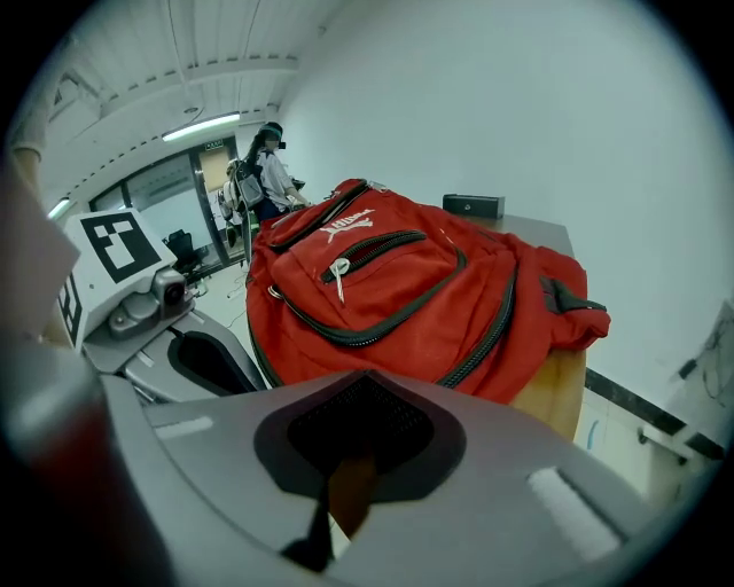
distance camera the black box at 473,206 It's roughly 22.8 inches from the lens.
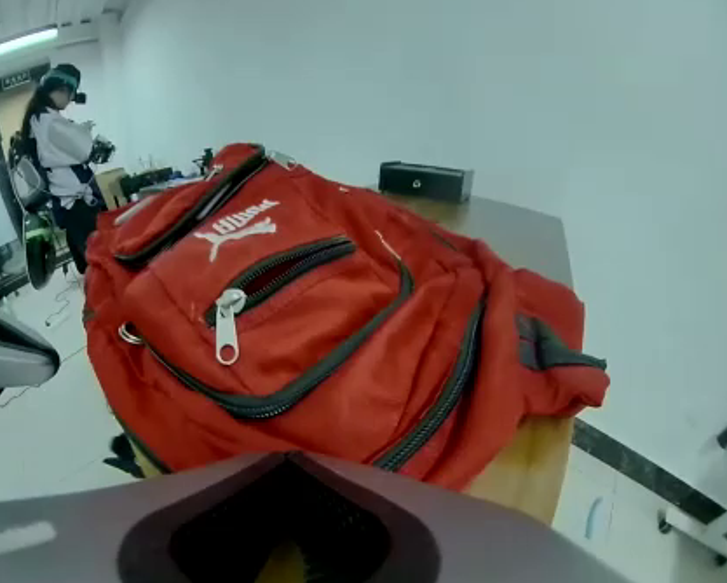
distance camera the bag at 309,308 It's roughly 6.3 inches from the lens.
